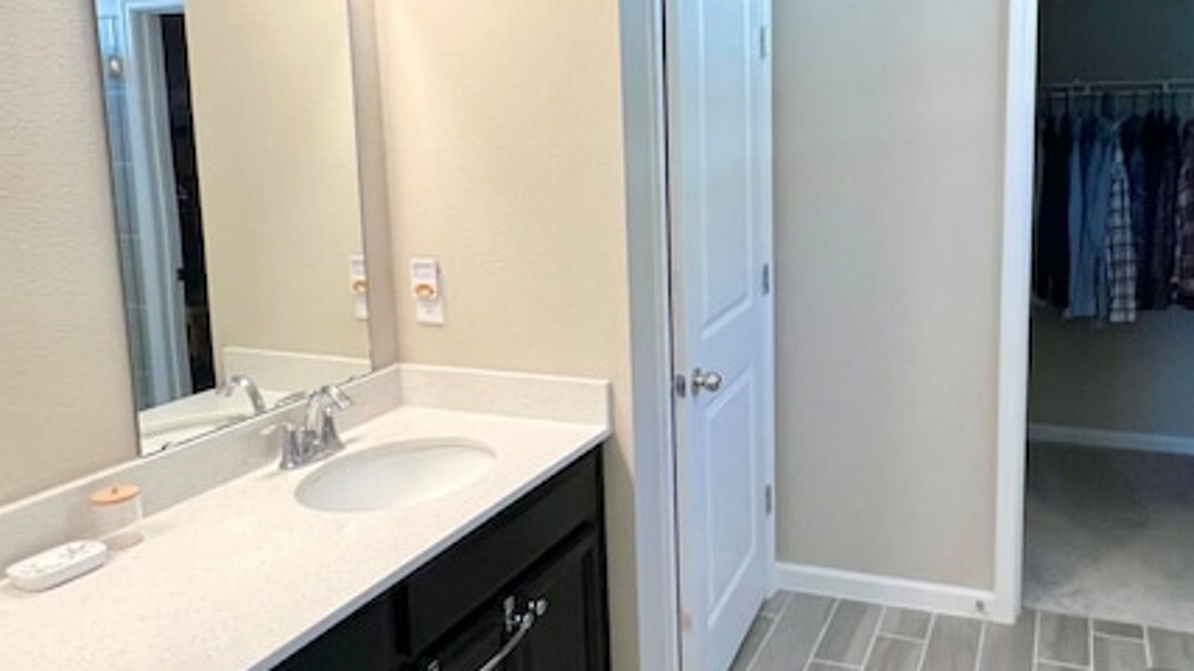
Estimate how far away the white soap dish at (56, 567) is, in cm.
140.3
